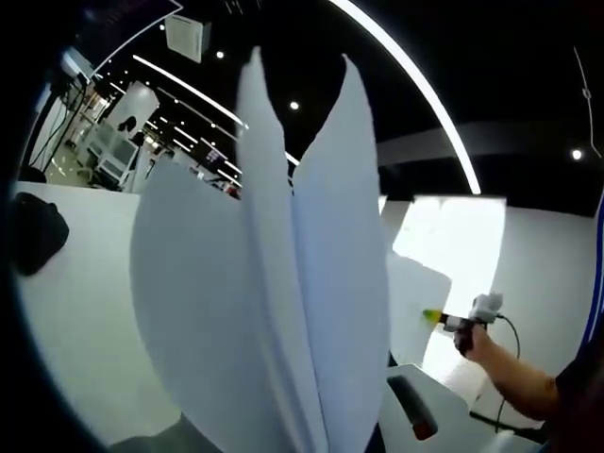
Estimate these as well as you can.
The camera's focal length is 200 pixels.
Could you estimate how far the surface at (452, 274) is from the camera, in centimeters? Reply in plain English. The surface at (452, 274) sits 219.1 cm from the camera.
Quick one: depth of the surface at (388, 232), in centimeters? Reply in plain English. From the viewpoint of this photo, the surface at (388, 232) is 339.9 cm away.
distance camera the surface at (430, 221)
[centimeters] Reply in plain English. The range from the camera to the surface at (430, 221) is 285.8 cm.
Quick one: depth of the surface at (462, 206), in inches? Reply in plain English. From where the picture was taken, the surface at (462, 206) is about 98.2 in away.
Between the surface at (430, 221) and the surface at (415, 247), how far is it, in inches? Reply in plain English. The actual distance between the surface at (415, 247) and the surface at (430, 221) is close to 19.8 in.
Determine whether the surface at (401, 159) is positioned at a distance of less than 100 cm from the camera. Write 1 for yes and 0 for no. 0
